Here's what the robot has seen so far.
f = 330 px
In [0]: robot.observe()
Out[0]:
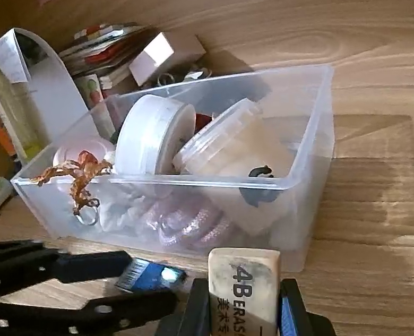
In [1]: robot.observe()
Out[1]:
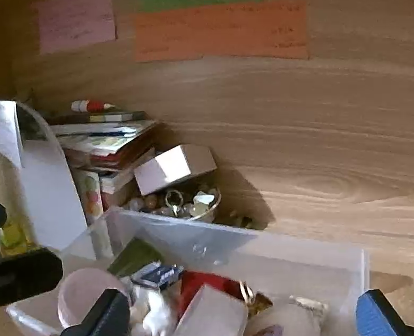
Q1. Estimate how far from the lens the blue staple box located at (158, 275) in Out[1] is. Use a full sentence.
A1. The blue staple box located at (158, 275) in Out[1] has a depth from the camera of 25 cm.

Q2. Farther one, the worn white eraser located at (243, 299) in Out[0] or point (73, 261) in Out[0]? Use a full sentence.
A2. Of the pair the worn white eraser located at (243, 299) in Out[0] and point (73, 261) in Out[0], the one farther out is point (73, 261) in Out[0].

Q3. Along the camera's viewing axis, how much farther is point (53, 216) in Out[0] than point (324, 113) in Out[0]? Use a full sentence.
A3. Along the viewing axis, point (53, 216) in Out[0] lies beyond point (324, 113) in Out[0] by 7 cm.

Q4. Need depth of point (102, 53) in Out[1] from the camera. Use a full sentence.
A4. The distance from the camera to point (102, 53) in Out[1] comes out to 41 cm.

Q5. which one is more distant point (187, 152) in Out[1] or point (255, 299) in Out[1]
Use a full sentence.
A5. Comparing how far point (187, 152) in Out[1] and point (255, 299) in Out[1] are from the camera, the farther is point (187, 152) in Out[1].

